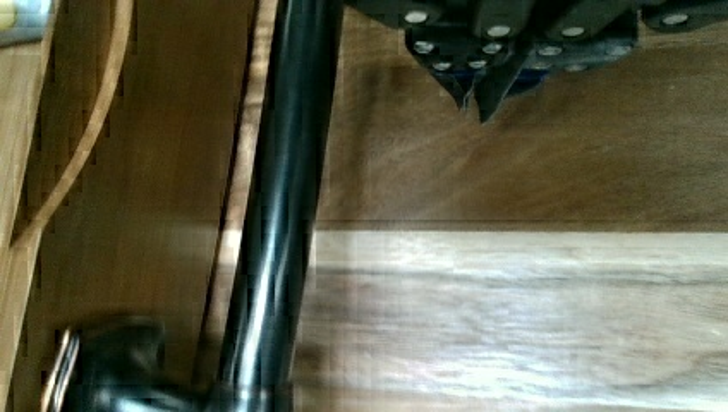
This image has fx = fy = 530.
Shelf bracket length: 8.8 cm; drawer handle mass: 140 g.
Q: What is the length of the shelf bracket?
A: The shelf bracket is 8.8 cm long.
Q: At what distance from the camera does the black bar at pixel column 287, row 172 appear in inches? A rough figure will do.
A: 6in.
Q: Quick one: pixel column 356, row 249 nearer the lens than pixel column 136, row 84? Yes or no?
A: No.
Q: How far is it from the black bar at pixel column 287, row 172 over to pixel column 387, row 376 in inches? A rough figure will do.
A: 4in.
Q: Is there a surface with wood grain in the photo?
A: Yes, there is.
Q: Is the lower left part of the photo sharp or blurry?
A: Blurry.
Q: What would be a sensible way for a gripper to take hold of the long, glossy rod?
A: Close the jaws across its narrow width.
